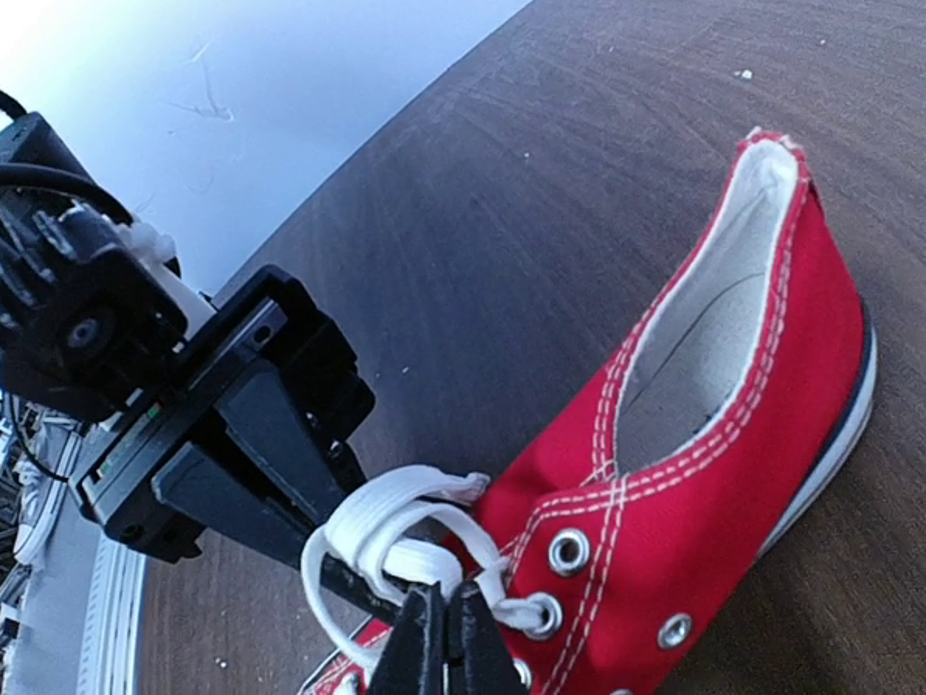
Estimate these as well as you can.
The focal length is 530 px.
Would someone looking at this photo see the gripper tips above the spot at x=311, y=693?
Yes.
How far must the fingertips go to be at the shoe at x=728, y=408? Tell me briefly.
The shoe at x=728, y=408 lies roughly 2.6 in from the fingertips.
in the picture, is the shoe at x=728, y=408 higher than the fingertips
Yes.
